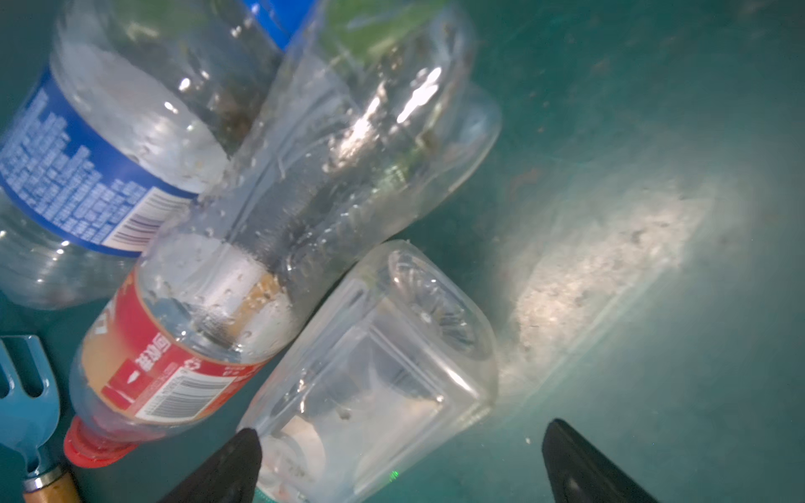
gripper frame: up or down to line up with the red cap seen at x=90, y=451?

The gripper should go down.

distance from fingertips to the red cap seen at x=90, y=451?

I estimate 161 mm.

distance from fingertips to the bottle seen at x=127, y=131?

I estimate 120 mm.

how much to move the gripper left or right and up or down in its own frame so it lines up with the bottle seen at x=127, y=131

Shift 79 mm to the left and 85 mm up.

